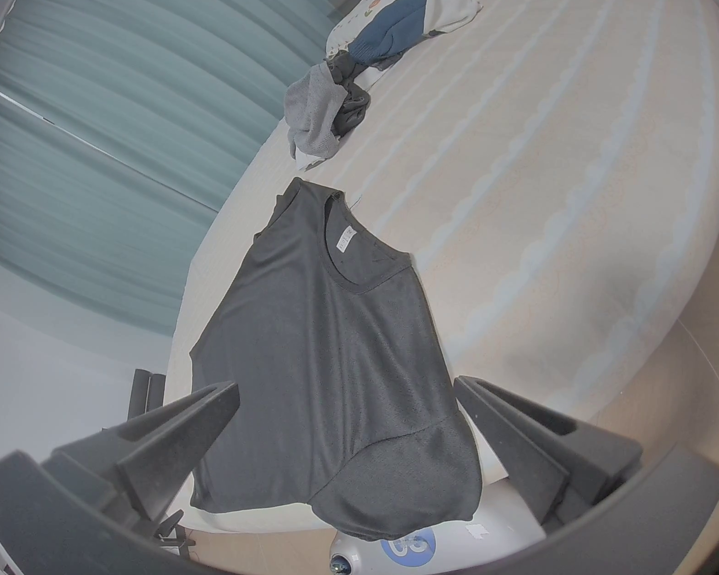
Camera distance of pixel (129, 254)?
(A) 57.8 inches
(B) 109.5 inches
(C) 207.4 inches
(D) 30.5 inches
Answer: A
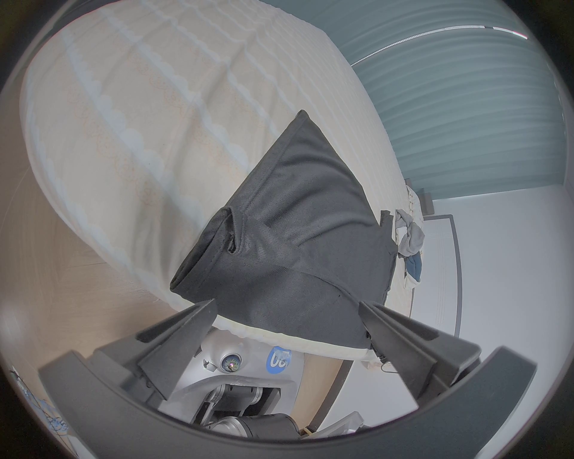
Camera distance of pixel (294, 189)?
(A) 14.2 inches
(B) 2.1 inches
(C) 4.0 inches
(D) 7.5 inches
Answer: D
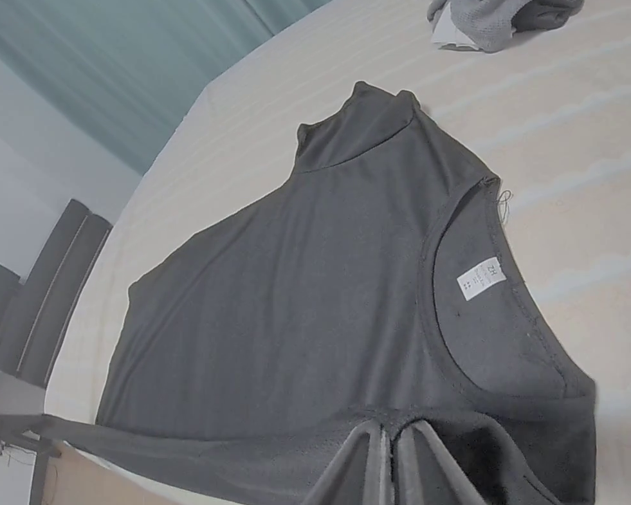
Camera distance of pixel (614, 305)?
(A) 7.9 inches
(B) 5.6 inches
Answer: B
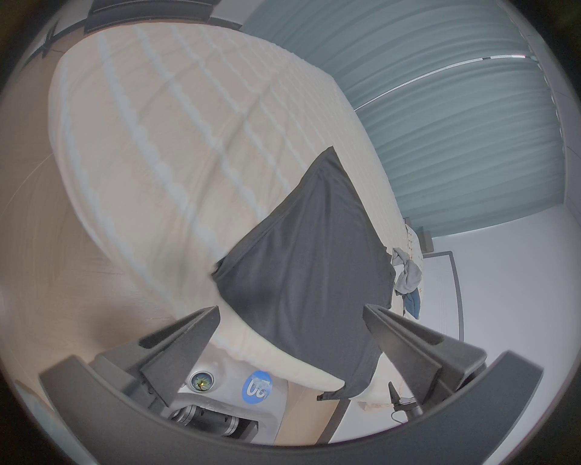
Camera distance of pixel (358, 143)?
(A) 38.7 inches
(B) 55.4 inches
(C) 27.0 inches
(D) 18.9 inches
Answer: C
